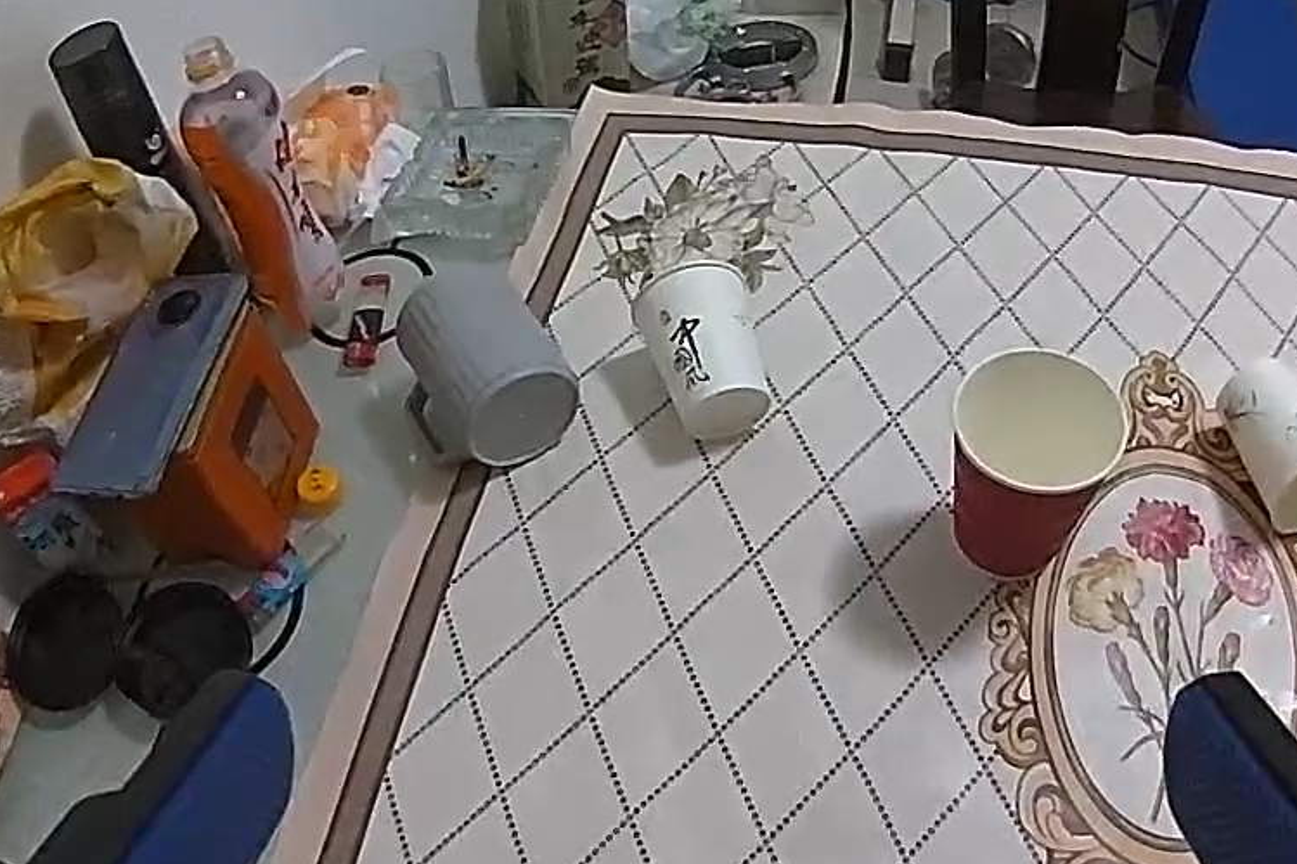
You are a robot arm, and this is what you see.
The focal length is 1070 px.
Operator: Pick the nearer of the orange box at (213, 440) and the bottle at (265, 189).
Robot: The orange box
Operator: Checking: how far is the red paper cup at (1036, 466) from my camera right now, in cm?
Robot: 48.5 centimeters
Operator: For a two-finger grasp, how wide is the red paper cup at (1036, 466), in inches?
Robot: 3.0 inches
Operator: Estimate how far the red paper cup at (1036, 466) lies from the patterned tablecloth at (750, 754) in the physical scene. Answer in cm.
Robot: 19.6 centimeters
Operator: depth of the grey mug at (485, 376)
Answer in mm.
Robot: 574 millimeters
